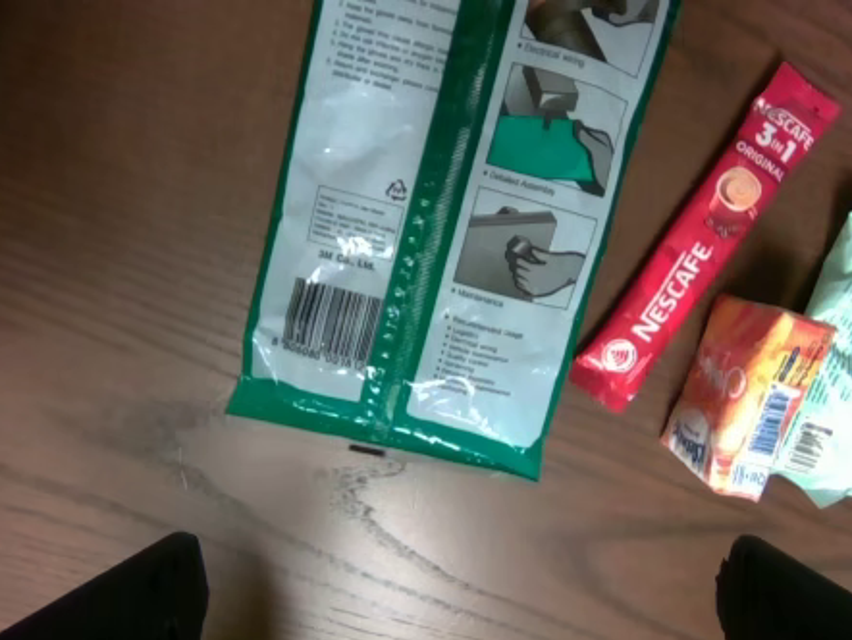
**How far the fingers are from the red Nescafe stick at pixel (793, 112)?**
approx 9.6 inches

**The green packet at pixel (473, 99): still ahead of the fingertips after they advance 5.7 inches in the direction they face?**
Yes.

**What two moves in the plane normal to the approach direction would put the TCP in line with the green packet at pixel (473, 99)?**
0.2 inches right and 2.1 inches up should do it.

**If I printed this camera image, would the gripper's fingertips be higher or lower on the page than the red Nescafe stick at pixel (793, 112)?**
The gripper's fingertips are lower in the camera image.

